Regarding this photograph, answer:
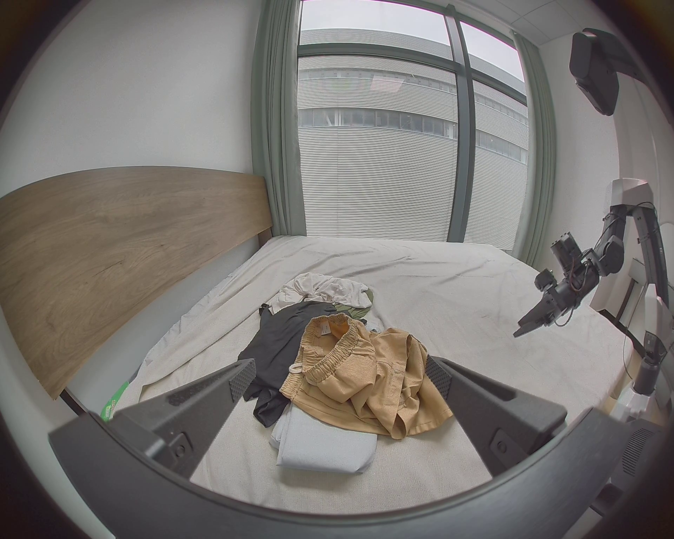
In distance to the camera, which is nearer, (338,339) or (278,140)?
(338,339)

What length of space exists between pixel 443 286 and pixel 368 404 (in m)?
0.61

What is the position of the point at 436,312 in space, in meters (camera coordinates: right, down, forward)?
(0.329, 0.140, 0.552)

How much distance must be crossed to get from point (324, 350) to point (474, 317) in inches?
19.75

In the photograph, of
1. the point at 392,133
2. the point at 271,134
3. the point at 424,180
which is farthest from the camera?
the point at 424,180

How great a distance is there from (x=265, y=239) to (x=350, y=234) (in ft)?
2.31

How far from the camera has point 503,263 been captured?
95.8 cm

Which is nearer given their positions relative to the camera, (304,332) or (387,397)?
(387,397)

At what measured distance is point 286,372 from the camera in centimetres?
31.9

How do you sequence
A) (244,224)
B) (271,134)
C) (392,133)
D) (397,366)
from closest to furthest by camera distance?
(397,366) → (244,224) → (271,134) → (392,133)

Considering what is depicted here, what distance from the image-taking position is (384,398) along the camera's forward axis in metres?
0.26

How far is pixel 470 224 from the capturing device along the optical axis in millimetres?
1393

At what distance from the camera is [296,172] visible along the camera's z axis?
1.21 metres

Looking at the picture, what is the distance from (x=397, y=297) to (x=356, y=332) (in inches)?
13.72

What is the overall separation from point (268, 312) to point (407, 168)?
1.48 meters

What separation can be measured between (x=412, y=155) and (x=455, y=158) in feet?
1.37

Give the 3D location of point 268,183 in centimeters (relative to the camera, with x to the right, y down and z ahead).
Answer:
(-51.2, -64.9, 123.5)

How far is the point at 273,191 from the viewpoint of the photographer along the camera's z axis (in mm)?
1259

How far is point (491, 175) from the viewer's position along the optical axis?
3.943 ft

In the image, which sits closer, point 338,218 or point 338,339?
point 338,339

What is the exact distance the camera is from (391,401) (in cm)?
25.4

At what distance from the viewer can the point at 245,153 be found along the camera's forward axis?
1.06 meters

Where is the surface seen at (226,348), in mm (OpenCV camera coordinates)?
(-279, 199, 394)
